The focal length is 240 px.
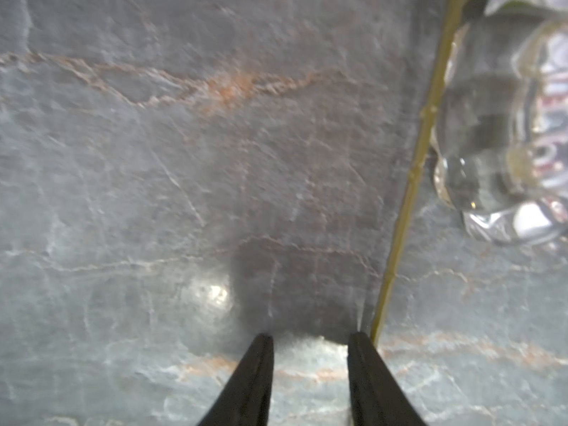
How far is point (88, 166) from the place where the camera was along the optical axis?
0.289 ft

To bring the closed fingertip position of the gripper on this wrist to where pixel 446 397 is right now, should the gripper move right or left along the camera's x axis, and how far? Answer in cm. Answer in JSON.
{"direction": "right", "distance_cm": 6.4}

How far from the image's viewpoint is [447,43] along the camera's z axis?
75 mm

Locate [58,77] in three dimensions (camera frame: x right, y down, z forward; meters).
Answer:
(-0.071, -0.040, 0.083)

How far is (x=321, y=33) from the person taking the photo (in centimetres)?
7.6

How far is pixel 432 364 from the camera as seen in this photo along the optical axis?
0.099 meters

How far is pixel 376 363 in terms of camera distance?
0.240ft

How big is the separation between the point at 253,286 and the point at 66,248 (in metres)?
0.068

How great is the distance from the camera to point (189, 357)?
0.334ft

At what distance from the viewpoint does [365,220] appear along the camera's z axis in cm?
8.8

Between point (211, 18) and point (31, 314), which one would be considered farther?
point (31, 314)

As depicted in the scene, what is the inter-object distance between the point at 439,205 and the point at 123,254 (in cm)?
11.9

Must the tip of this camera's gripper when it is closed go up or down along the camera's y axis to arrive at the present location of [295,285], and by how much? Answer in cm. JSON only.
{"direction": "up", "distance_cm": 2.3}

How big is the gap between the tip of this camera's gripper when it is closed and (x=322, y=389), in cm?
2.5

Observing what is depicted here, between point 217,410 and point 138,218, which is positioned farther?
point 138,218

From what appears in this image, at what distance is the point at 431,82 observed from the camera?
0.077m

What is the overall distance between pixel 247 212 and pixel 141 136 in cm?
4.2

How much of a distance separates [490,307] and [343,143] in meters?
0.090

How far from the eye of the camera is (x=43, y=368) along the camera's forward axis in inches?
4.11

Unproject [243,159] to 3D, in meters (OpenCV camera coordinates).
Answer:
(-0.014, -0.018, 0.085)

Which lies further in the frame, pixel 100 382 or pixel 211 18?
pixel 100 382

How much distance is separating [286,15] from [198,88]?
0.118 feet

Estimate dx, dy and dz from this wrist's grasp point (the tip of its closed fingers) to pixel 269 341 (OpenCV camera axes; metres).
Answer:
(-0.015, -0.001, 0.001)

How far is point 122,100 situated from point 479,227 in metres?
0.134

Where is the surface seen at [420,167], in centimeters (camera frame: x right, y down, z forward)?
(5.0, -1.6, 8.3)
